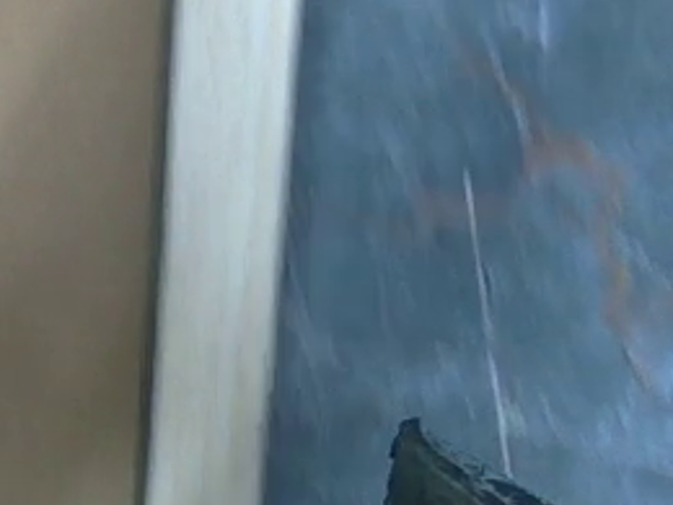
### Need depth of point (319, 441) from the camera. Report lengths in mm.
169

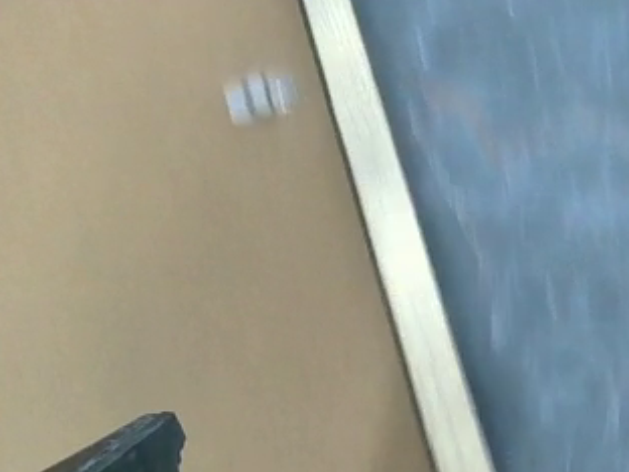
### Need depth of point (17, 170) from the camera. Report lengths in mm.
295

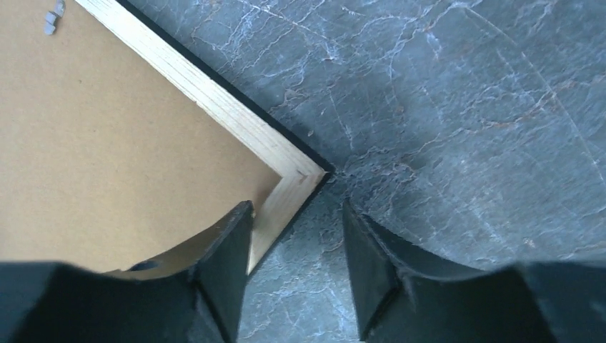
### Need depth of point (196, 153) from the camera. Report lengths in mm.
171

